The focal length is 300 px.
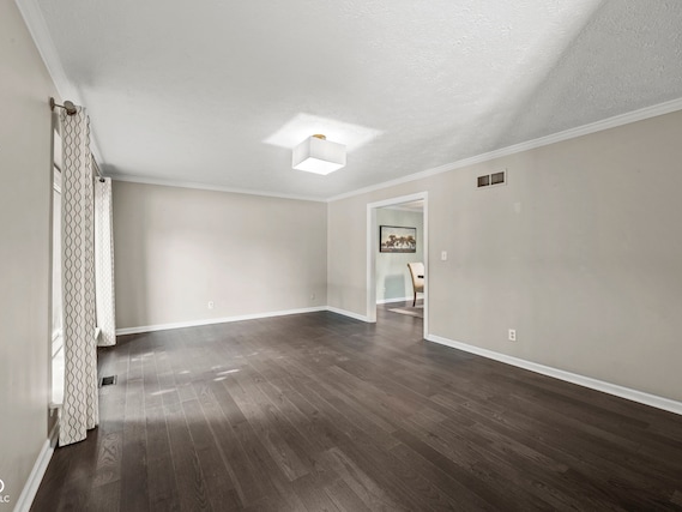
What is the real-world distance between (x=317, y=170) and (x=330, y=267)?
136 inches

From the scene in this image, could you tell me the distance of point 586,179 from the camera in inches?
110

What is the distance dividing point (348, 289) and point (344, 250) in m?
0.80

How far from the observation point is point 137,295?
179 inches

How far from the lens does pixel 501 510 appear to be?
4.77ft

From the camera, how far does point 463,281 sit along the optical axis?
151 inches

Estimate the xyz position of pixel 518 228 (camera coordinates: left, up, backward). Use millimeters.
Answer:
(-1957, 305, -3287)

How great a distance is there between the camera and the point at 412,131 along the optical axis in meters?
2.88

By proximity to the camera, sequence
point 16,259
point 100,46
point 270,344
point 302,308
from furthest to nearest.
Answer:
1. point 302,308
2. point 270,344
3. point 100,46
4. point 16,259

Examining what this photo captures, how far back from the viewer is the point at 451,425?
2178 mm

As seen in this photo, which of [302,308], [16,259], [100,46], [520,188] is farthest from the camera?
[302,308]

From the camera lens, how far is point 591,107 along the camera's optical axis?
95.1 inches

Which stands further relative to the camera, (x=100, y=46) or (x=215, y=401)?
(x=215, y=401)

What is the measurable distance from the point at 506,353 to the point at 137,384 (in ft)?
12.7

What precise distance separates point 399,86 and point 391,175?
2431 mm

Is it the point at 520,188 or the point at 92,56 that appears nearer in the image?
the point at 92,56

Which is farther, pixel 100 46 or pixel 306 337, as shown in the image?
pixel 306 337

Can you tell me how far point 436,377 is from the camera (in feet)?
9.84

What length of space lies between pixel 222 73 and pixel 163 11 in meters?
0.51

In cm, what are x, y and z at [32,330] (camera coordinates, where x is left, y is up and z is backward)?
(166, -40, -159)

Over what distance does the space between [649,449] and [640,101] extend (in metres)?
2.49

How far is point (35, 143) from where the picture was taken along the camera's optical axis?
63.1 inches

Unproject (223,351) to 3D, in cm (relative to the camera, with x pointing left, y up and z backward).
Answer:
(149, -121, -374)
